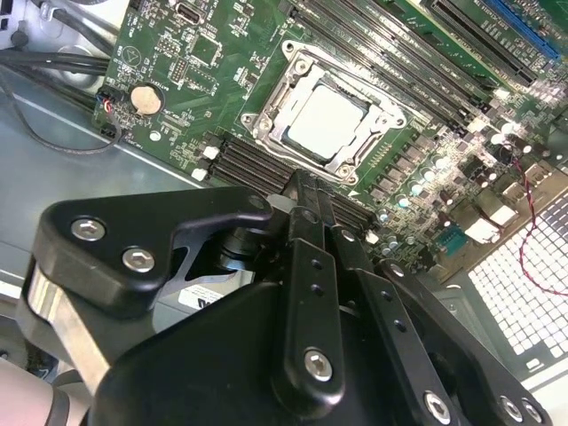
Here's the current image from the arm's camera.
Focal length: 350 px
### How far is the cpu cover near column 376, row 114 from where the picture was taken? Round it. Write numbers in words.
twenty-four centimetres

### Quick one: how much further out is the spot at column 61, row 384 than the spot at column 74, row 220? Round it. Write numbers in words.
twenty-three centimetres

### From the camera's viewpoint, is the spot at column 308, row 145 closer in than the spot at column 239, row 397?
no

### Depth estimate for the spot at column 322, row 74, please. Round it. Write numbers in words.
twenty-three centimetres

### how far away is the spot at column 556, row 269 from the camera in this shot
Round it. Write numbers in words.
twenty-three centimetres

